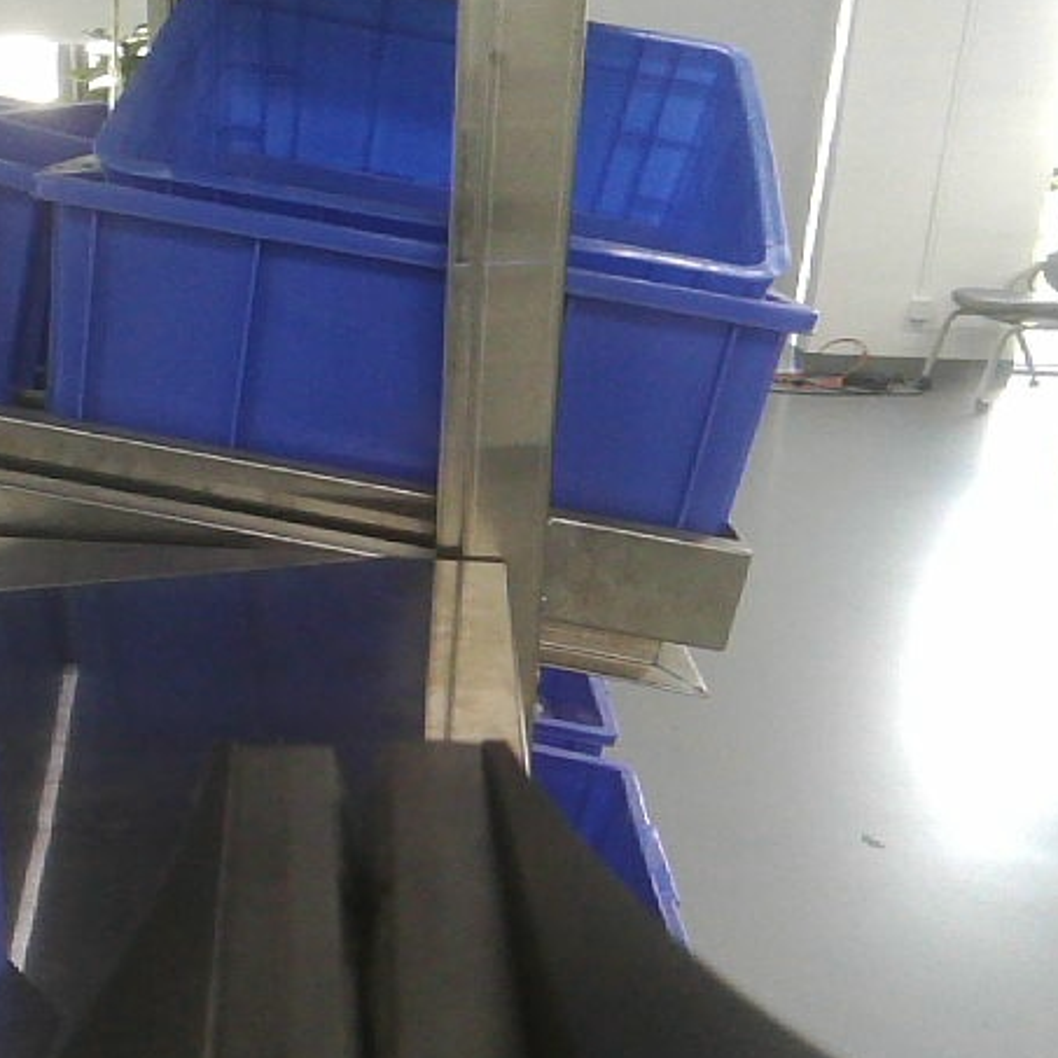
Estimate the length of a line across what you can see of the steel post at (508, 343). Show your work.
Real span ≈ 6.3 cm
Edges: (447, 341), (559, 345)
Apparent span = √((559 − 447)² + (345 − 341)²) = 112 px
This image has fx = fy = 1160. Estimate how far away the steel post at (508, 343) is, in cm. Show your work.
Depth = focal length × real span / apparent span = 1160 × 6.3 / 112 = 65.2 cm
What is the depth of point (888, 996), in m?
1.551
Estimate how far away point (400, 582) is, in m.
0.650
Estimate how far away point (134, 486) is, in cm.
73.5
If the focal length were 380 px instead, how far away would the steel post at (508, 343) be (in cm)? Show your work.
Depth = focal length × real span / apparent span = 380 × 6.3 / 112 = 21.4 cm
